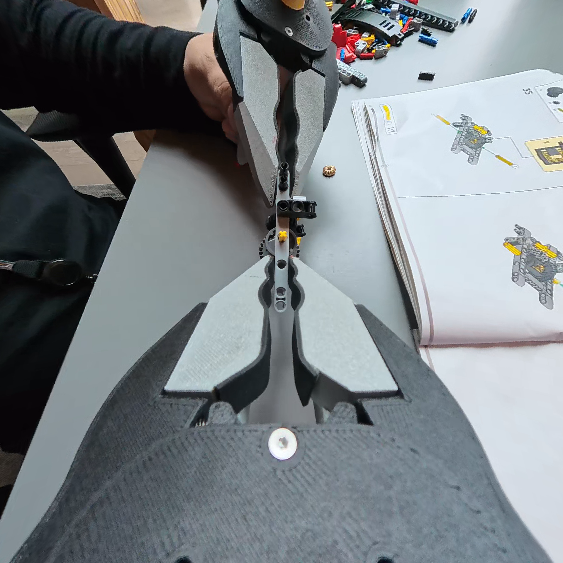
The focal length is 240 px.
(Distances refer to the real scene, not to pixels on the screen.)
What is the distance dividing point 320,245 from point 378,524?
7.09 inches

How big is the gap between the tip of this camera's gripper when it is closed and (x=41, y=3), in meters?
0.39

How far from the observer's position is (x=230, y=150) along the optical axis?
0.27 meters

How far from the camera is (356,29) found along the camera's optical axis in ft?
1.01

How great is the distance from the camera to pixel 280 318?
0.605 ft

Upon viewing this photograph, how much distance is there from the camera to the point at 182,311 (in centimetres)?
19.9

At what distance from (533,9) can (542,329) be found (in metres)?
0.41

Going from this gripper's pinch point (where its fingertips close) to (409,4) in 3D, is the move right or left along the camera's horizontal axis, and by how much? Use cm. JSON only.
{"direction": "right", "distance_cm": 16.4}

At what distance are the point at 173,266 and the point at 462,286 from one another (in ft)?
0.75

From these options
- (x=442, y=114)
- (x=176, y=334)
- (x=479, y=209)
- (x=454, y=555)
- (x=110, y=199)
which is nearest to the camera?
(x=454, y=555)

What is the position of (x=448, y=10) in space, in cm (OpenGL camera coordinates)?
(21.6, 35.1, -30.6)

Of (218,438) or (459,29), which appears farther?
(459,29)

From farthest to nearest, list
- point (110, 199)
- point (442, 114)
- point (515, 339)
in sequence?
point (110, 199) > point (442, 114) > point (515, 339)

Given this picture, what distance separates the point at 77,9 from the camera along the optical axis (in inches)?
10.06

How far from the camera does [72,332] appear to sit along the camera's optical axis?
24.1cm

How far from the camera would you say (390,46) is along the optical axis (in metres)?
0.29

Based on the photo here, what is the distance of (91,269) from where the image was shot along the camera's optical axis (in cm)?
25.7

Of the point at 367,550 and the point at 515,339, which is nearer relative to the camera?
the point at 367,550

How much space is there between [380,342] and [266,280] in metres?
0.06

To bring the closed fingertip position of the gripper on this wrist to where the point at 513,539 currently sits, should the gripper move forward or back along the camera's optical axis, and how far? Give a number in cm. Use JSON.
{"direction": "back", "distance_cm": 11.2}

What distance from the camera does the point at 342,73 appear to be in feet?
0.91

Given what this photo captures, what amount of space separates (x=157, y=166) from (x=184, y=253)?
0.13 m

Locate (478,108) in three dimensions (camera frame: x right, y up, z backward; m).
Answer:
(0.196, 0.172, -0.235)

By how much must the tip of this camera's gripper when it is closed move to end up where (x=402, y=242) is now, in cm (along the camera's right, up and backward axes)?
(9.0, 1.5, -2.3)

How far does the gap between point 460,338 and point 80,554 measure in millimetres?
185

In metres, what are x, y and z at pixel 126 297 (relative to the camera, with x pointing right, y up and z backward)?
(-0.139, -0.014, -0.212)

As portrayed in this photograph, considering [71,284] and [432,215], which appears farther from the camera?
[71,284]
